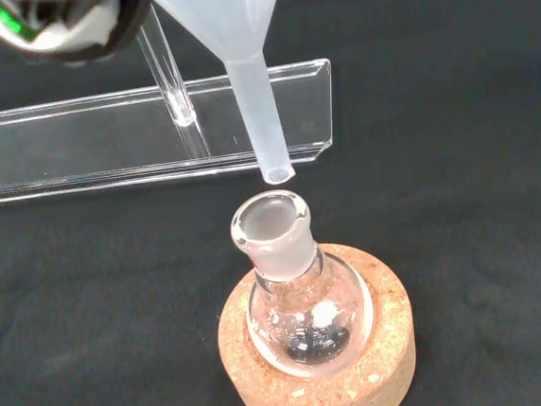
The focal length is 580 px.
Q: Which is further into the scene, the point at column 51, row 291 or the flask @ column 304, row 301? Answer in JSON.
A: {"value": "point at column 51, row 291"}
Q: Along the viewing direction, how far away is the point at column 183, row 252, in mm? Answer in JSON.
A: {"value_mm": 316}
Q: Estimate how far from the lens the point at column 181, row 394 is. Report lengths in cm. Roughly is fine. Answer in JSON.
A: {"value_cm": 25}
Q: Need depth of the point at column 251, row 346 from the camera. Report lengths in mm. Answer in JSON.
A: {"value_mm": 227}
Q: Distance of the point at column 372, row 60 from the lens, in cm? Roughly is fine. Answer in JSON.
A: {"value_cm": 41}
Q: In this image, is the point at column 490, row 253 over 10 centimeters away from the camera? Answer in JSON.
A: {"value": true}
